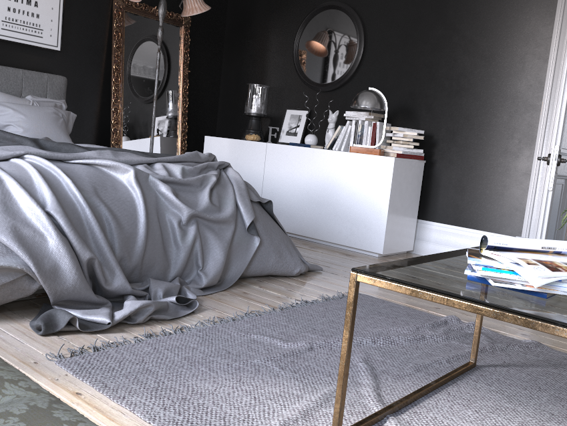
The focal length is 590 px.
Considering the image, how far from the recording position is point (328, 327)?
119 inches

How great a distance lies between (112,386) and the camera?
6.85 ft

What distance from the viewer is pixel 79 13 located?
5789 millimetres

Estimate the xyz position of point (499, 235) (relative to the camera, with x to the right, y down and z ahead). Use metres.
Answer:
(1.88, 0.19, 5.08)

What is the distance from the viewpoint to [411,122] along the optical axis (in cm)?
562

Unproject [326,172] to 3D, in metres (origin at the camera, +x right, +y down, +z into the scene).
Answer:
(0.40, -0.38, 5.47)

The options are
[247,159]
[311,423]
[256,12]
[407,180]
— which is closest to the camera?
[311,423]

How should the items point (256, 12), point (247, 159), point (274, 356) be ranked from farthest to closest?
point (256, 12) > point (247, 159) > point (274, 356)

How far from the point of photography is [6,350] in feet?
7.66

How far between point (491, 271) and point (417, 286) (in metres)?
0.21

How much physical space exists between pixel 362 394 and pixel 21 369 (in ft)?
4.12

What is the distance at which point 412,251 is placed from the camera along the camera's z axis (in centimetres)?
559

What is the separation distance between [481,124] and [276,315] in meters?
3.01

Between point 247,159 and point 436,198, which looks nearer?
point 436,198

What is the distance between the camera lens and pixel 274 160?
5874mm

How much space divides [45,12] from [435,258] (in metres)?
4.79

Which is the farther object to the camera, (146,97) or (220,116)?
(220,116)

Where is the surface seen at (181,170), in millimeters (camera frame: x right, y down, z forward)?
(-637, -269, 3744)

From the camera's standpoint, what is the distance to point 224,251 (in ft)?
11.8

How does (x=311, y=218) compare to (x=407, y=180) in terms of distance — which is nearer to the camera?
(x=407, y=180)

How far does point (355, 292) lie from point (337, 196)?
3.66 metres

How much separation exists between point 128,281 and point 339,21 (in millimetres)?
3976

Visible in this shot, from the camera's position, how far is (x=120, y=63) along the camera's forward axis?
611 cm
